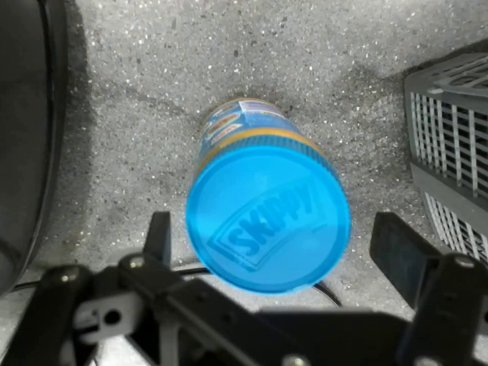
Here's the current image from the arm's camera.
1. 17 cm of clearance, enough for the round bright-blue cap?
Yes.
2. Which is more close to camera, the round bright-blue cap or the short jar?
The round bright-blue cap.
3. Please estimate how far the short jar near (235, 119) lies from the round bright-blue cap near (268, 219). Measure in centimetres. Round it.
7 cm.
